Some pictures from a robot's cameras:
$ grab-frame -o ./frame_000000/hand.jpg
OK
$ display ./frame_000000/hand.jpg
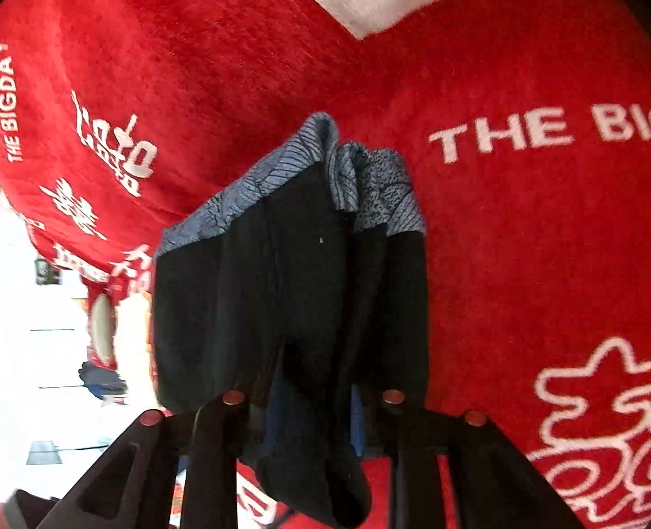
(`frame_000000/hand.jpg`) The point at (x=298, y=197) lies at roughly 0.136m from the camera.
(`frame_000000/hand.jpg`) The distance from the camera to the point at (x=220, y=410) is 0.070m.
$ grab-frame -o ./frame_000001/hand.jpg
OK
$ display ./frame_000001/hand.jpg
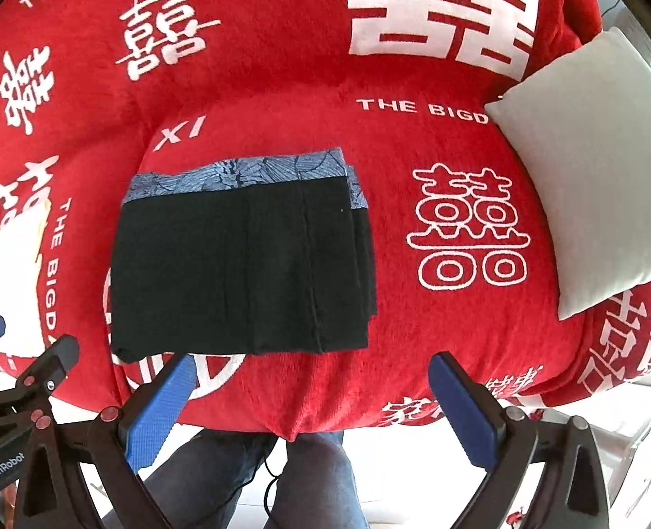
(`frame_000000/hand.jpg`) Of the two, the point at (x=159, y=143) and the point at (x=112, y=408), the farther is the point at (x=112, y=408).
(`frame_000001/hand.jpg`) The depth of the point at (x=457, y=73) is 0.347m.
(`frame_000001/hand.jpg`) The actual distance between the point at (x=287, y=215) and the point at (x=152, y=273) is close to 0.148m.
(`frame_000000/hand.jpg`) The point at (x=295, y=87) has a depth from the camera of 0.162m.
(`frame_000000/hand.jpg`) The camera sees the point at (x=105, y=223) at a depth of 0.432m.
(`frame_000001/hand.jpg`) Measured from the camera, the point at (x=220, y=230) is 0.249m away.
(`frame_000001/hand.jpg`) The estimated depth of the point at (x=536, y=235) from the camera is 0.315m.
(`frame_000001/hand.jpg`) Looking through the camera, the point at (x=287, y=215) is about 0.249m away.
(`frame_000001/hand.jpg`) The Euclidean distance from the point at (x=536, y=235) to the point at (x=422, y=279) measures 0.207m.
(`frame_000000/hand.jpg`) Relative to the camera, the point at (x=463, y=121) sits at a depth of 0.150m.
